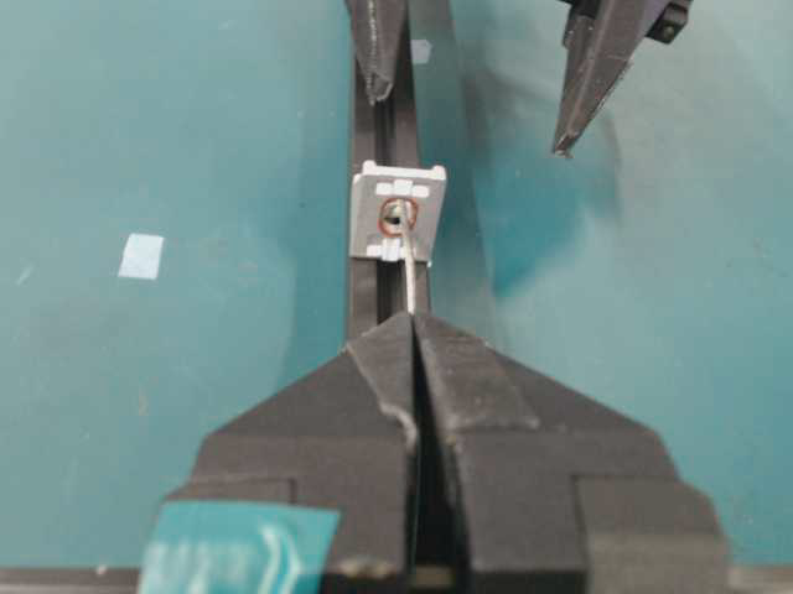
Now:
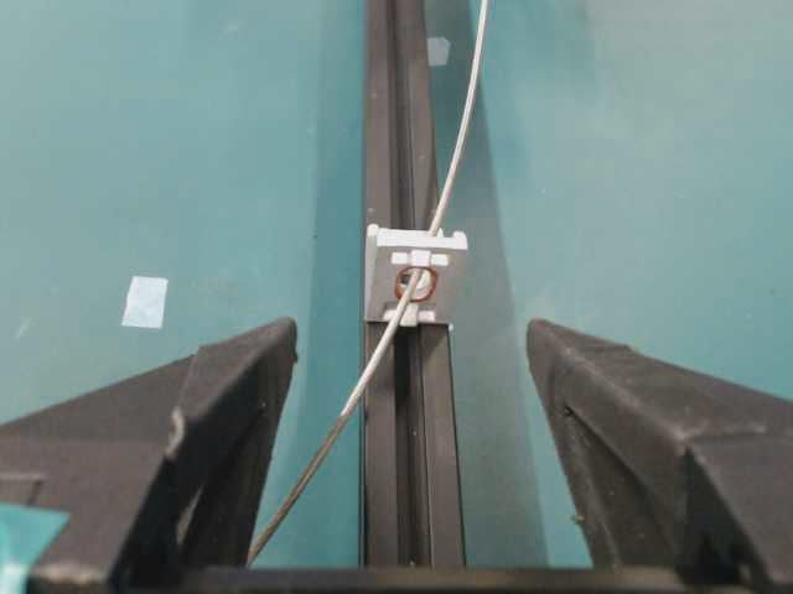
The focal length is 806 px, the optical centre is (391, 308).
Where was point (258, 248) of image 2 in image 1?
[248, 212]
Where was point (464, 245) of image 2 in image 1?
[442, 177]
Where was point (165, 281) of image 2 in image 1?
[161, 238]
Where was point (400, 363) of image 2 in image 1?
[382, 293]
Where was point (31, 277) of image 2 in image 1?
[32, 232]
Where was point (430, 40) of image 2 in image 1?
[413, 41]
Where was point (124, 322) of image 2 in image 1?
[120, 273]
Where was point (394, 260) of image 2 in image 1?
[378, 190]
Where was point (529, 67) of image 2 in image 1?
[505, 65]
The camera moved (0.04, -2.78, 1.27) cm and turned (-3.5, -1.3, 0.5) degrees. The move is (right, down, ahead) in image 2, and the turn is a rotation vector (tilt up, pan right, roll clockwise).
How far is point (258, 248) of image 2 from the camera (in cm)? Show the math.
In image 1: (248, 212)
Lens distortion: small
Without the rotation = (248, 212) rotated by (3.5, 1.3, -0.5) degrees = (265, 163)
Disparity in y = 163 - 248 = -85 px
Pixels from centre = 163 - 308 = -145 px
Depth = (focal length * move down - pixels from centre * move ahead) / disparity = (806 * (-2.78) - (-145) * 1.27) / (-85) = (-2240.68 - (-184.15)) / (-85) = -2056.53 / (-85) = 24.2 cm
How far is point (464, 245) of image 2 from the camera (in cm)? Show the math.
In image 1: (442, 177)
Lens distortion: small
Without the rotation = (442, 177) rotated by (3.5, 1.3, -0.5) degrees = (460, 125)
Disparity in y = 125 - 245 = -120 px
Pixels from centre = 125 - 308 = -183 px
Depth = (focal length * move down - pixels from centre * move ahead) / disparity = (806 * (-2.78) - (-183) * 1.27) / (-120) = (-2240.68 - (-232.41)) / (-120) = -2008.27 / (-120) = 16.7 cm
